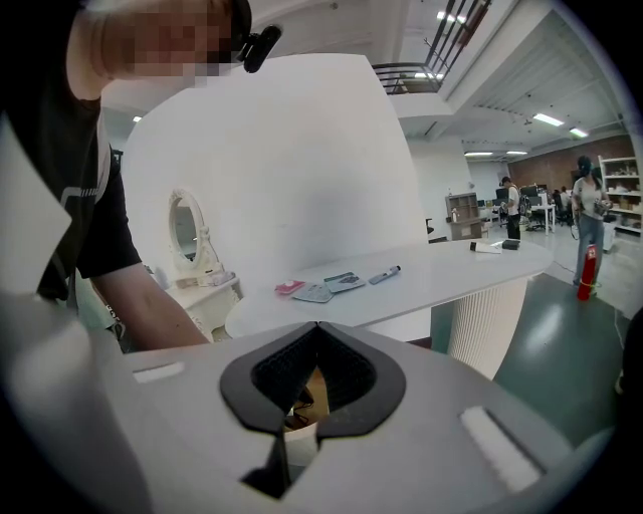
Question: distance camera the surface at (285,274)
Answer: 92.6 centimeters

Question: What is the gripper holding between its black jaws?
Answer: The gripper does not appear to be holding anything.

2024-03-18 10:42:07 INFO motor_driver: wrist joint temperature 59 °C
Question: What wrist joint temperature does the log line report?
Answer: 59 °C

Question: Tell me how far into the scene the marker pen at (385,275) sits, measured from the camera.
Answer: 45.6 centimeters

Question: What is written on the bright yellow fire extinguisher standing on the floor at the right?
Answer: The extinguisher-like object on the floor at the right is red, not yellow, and no writing on it can be read.

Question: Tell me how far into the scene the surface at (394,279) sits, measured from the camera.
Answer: 43.6 centimeters

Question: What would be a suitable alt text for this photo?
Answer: A wide-angle view past a black gripper shows a person beside a curved white table in a large, bright indoor space.

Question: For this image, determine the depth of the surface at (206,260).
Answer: 101.9 centimeters

